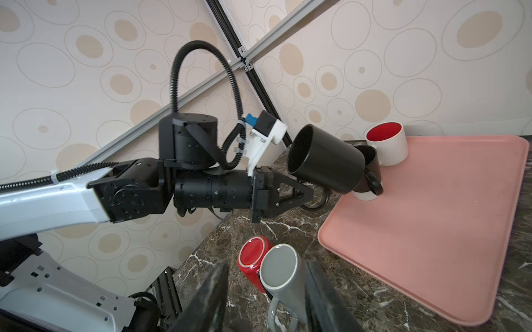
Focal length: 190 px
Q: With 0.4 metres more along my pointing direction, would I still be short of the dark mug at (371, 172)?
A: No
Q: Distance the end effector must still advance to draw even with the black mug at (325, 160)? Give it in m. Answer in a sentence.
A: The approach depth from the fingertips to the black mug at (325, 160) is about 0.17 metres.
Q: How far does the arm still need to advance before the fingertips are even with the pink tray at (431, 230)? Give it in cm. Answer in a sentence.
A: In the pointing direction, the distance still to close between the jaws and the pink tray at (431, 230) is 18 centimetres.
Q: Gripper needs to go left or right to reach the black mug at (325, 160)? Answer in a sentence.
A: Horizontally, the black mug at (325, 160) is offset from the gripper to the right.
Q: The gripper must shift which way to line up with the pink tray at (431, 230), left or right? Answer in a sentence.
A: Measured against the claw, the pink tray at (431, 230) lies right.
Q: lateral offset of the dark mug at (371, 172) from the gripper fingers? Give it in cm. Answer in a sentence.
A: The side offset from the fingertips to the dark mug at (371, 172) works out to 23 centimetres to the right.
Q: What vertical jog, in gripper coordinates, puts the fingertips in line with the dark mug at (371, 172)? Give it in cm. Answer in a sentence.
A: The up/down offset of the dark mug at (371, 172) from the tool axis, in the gripper's frame, is 10 centimetres down.
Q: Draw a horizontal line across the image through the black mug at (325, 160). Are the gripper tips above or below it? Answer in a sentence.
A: The gripper tips appear below the black mug at (325, 160) in the image.
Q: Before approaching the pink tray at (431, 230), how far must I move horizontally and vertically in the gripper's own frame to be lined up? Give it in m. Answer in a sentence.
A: The alignment correction needed for the pink tray at (431, 230) in the gripper frame is 0.30 metres to the right and 0.16 metres down.
